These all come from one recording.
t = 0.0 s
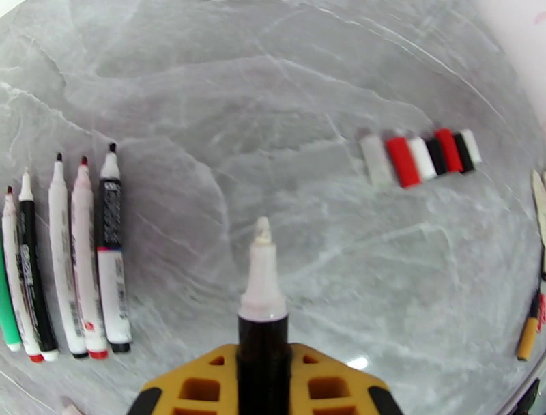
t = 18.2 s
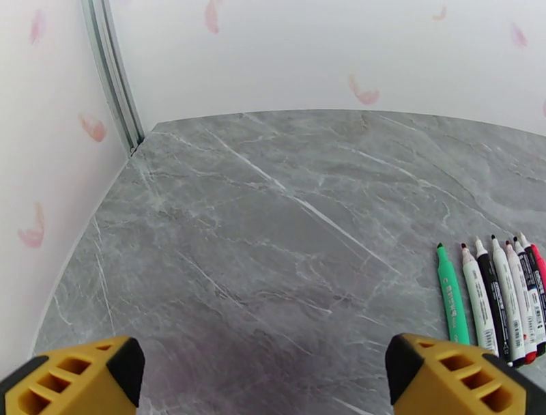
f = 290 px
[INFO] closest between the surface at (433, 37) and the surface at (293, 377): the surface at (293, 377)
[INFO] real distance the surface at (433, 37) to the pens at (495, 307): 0.396 m
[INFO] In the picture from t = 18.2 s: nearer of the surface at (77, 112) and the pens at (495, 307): the pens at (495, 307)
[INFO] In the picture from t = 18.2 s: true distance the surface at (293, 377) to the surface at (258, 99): 0.398 m
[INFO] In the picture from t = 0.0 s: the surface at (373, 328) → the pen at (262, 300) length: 0.149 m
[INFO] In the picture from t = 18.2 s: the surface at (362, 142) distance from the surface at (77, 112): 0.403 m
